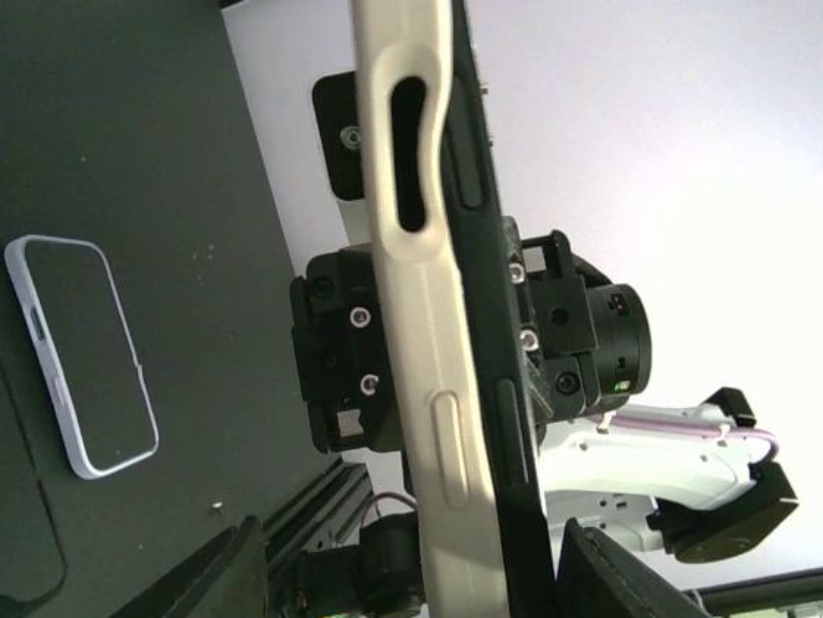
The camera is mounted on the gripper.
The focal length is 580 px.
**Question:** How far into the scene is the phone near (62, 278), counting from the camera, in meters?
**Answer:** 0.355 m

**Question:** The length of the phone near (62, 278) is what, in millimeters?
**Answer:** 151 mm

